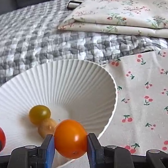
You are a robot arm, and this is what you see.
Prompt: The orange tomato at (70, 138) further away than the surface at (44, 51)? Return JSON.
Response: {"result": false}

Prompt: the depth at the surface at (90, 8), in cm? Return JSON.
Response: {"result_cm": 44.7}

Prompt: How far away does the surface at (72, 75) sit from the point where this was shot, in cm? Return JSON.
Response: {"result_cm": 31.7}

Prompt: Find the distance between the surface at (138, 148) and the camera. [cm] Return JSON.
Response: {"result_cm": 21.3}

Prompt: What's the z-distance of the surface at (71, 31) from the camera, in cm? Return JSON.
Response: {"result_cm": 40.4}

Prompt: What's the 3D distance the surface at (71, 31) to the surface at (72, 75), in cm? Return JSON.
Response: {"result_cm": 13.0}

